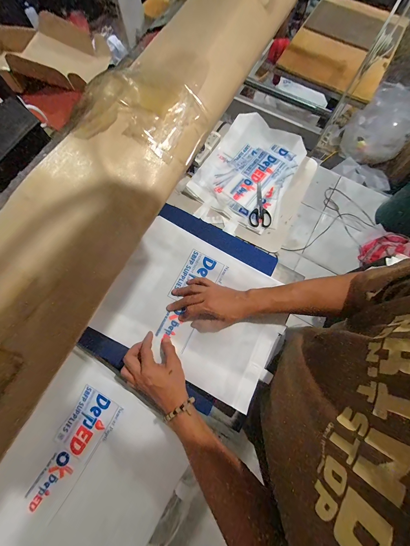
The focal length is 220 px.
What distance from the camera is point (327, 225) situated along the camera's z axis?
150.7cm

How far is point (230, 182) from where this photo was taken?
0.724 metres

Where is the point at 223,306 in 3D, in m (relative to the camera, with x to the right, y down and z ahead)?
(0.037, 0.067, 0.440)

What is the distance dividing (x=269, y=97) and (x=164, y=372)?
1.010 meters

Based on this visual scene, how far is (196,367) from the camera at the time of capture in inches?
17.72

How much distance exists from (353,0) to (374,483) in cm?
161.9

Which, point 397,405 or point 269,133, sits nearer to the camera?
point 397,405

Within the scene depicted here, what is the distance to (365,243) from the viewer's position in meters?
1.431

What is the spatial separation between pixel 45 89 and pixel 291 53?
36.89 inches

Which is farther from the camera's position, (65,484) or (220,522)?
(65,484)

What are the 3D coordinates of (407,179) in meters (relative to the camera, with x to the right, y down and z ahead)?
(1.383, -0.640, 1.497)

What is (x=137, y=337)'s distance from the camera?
1.540 feet

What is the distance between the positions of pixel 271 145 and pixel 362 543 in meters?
0.904

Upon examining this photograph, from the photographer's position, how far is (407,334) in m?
0.248

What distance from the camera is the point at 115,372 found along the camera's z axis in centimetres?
48.9

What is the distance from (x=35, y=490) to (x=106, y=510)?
5.48 inches

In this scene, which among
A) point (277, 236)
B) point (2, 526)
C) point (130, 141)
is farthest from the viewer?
point (277, 236)

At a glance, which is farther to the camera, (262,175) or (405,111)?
(405,111)

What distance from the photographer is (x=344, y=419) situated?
246 mm

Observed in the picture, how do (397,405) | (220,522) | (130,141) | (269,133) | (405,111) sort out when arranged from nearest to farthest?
(130,141) < (397,405) < (220,522) < (269,133) < (405,111)

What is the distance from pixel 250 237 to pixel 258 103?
601mm

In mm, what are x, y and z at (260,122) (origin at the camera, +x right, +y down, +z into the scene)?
(192, -524, 762)

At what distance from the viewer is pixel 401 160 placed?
1.491 meters
